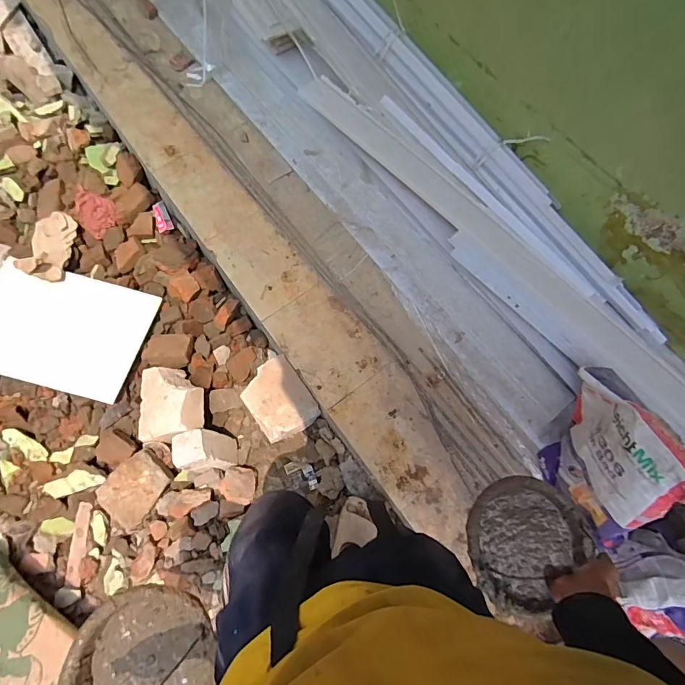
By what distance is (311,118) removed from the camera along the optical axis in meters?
1.73

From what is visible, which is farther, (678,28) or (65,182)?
(65,182)

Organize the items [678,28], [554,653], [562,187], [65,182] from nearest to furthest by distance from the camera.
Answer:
1. [554,653]
2. [678,28]
3. [562,187]
4. [65,182]

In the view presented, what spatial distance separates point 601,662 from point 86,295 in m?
1.73

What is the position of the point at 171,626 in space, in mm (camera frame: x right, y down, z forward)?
(-297, 493, 707)

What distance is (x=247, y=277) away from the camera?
153.6 cm

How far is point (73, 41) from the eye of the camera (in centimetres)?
188.8

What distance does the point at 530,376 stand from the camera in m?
1.45

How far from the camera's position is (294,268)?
5.119 ft

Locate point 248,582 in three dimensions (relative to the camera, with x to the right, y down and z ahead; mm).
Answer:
(-127, 322, 547)

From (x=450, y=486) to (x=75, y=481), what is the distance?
1223 mm

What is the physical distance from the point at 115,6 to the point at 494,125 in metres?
1.93

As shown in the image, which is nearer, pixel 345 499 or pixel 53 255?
pixel 345 499

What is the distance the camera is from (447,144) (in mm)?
1354

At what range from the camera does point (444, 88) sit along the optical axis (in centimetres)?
133.2

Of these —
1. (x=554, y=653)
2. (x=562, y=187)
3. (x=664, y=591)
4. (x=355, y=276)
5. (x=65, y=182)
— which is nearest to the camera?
(x=554, y=653)

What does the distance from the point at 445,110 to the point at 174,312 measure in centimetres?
119.2

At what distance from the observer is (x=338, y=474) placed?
1431 millimetres

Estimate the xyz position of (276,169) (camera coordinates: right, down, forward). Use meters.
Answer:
(-0.273, -0.722, 1.695)

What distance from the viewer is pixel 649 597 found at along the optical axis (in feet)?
3.40

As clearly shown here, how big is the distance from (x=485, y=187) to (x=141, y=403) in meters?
1.37

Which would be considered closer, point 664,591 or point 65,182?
point 664,591

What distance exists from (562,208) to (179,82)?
5.527 ft
